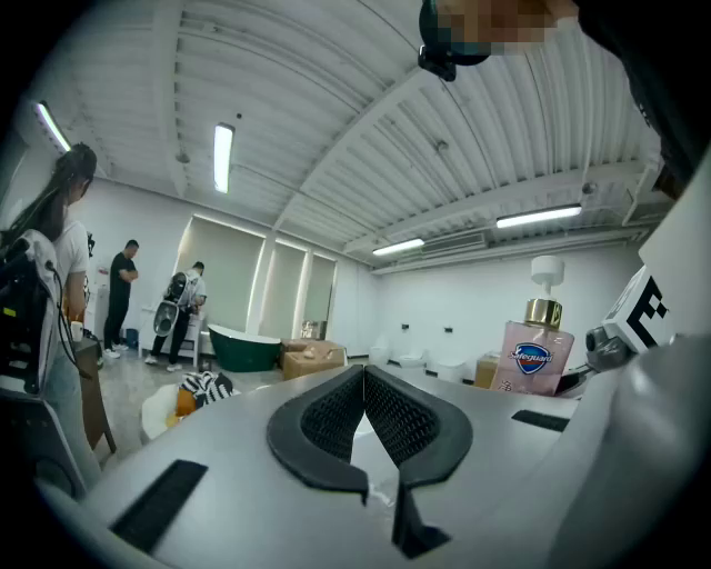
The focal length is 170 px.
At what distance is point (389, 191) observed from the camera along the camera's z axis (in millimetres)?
2119

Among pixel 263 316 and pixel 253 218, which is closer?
pixel 253 218

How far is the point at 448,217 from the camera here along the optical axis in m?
2.116

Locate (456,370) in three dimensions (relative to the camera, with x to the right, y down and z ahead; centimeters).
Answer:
(167.0, 149.3, 243.2)

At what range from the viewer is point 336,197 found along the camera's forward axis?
235.9 centimetres

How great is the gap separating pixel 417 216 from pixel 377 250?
1.122 m

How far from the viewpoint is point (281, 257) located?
3.421 meters

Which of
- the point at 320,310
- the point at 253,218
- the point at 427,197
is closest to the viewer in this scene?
the point at 427,197

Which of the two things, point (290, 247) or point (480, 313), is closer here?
point (480, 313)

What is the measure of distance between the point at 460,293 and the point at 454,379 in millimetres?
1710

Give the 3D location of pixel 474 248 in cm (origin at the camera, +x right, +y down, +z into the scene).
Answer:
(206.3, -61.9, 258.2)

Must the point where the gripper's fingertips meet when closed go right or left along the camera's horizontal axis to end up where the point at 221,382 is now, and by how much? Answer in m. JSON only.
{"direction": "left", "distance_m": 0.998}

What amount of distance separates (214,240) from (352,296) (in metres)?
3.397

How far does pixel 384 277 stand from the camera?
489.6 cm

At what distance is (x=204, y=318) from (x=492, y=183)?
478.5 centimetres

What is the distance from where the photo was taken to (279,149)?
151.2 cm

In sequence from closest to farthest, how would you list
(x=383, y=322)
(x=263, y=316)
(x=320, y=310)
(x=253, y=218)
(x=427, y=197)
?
1. (x=427, y=197)
2. (x=253, y=218)
3. (x=263, y=316)
4. (x=320, y=310)
5. (x=383, y=322)

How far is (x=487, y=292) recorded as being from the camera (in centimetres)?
279.7

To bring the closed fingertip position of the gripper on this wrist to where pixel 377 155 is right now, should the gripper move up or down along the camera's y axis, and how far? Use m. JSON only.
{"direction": "up", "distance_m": 1.453}

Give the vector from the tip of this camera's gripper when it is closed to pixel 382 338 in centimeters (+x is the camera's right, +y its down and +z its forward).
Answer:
(62.2, 136.3, 404.1)

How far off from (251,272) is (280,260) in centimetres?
65.9

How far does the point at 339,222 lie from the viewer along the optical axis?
3.093 m

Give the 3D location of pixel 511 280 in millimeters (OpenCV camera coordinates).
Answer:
(2863, -51, 2482)

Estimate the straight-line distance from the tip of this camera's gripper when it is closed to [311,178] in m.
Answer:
2.211

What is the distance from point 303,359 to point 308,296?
5.896ft

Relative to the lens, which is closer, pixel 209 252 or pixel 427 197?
pixel 427 197

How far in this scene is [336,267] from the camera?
424.0 centimetres
